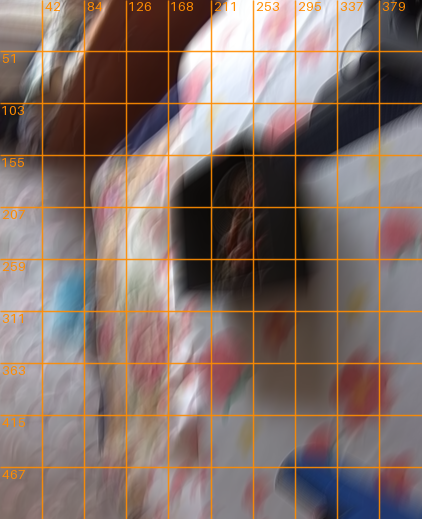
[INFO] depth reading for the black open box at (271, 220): 0.28 m.
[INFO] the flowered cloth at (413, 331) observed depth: 0.22 m.
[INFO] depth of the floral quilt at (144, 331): 1.18 m.
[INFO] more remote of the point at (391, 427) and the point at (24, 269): The point at (24, 269).
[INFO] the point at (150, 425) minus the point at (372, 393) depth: 0.85 m.
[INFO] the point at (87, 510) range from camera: 1.69 m.
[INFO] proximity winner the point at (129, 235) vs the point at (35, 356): The point at (129, 235).
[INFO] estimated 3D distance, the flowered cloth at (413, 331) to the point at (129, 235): 1.20 m.
